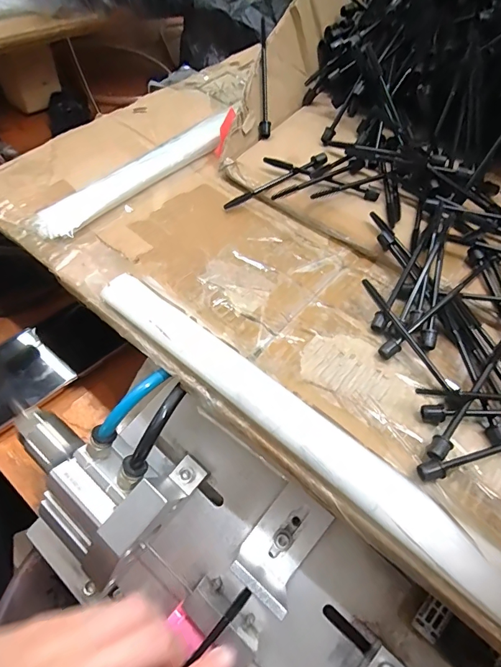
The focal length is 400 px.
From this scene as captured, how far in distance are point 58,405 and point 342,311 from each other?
0.859ft

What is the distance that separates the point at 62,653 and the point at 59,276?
0.217 meters

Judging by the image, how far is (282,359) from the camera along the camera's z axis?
0.831ft

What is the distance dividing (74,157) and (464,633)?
0.455m

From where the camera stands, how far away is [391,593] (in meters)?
0.259

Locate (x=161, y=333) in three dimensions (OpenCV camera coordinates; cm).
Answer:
(-5.5, 0.0, 24.4)

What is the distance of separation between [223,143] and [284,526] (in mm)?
312

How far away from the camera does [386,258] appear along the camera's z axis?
30.4 cm

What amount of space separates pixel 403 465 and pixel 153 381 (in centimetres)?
15.3

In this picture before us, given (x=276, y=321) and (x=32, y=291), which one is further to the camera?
(x=32, y=291)

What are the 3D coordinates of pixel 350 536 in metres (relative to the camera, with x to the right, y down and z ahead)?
(0.069, 0.140, 0.274)

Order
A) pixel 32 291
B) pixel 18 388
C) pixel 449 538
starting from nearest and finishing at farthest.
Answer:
pixel 449 538 → pixel 18 388 → pixel 32 291

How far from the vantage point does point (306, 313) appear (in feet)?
0.904

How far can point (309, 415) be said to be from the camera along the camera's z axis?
0.221m

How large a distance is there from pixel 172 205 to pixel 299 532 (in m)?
0.264

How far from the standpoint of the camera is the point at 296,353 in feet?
0.842

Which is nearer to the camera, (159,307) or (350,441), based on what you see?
(350,441)

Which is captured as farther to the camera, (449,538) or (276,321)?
(276,321)

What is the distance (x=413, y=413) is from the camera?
24.0 cm

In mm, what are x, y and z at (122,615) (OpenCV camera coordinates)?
(-62, 136, 192)

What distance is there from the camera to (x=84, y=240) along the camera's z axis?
0.980 feet

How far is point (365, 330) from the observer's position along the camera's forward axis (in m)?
0.270

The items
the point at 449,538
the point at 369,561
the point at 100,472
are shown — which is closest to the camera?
the point at 449,538
